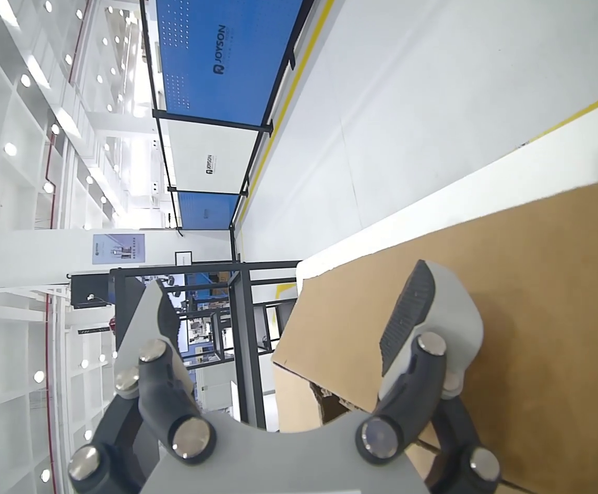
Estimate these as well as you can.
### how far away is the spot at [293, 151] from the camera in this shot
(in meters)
The estimated depth of the spot at [293, 151] from the camera is 2.32 metres.

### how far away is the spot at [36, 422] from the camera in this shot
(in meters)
The estimated depth of the spot at [36, 422] from the camera is 3.53 metres.

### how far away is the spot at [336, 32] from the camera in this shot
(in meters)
The estimated depth of the spot at [336, 32] from the camera is 1.61 metres.

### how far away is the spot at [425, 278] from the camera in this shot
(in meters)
The estimated depth of the spot at [425, 278] from the camera is 0.09 metres.

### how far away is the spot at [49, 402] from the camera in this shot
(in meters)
The estimated depth of the spot at [49, 402] from the camera is 3.64 metres.

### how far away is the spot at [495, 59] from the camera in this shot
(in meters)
The estimated depth of the spot at [495, 59] from the camera is 0.77 metres.

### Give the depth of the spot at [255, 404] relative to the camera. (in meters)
The spot at [255, 404] is at a depth of 0.66 metres.

